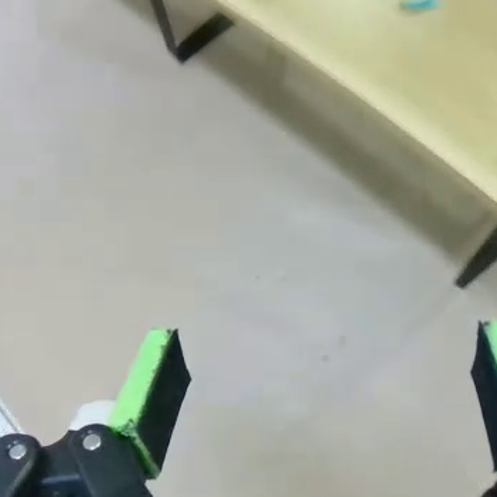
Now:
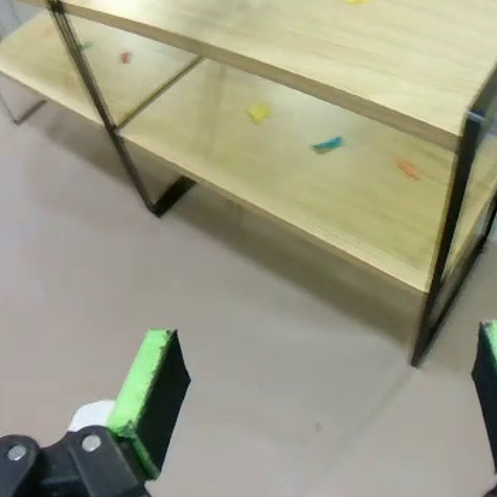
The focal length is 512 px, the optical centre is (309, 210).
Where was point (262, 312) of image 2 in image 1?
[295, 192]
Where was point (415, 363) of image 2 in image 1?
[463, 283]
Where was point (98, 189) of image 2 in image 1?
[114, 22]
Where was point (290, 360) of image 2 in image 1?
[322, 256]
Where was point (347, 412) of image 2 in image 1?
[379, 329]
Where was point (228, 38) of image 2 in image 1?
out of view
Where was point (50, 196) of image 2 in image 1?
[56, 26]
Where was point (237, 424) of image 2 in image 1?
[249, 324]
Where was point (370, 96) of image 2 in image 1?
out of view
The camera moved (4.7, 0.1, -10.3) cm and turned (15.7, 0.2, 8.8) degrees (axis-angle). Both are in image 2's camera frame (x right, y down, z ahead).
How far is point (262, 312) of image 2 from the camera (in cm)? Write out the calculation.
Same point in image 1: (295, 192)
Lens distortion: small
Corrected for the turn = (295, 192) rotated by (-15.7, -0.2, -8.8) degrees = (301, 337)
Shift in x = 301 - 262 = 39 px
Pixels from centre = 301 - 309 = -8 px
Depth = (focal length · move right - pixels from centre · move ahead) / shift = (512 · 4.7 - (-8) · (-10.3)) / 39 = (2406.4 - 82.4) / 39 = 2324 / 39 = 59.6 cm
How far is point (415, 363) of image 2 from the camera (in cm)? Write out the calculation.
Same point in image 1: (463, 283)
Lens distortion: too large to triangulate
Depth by eye ≈ 52.8 cm
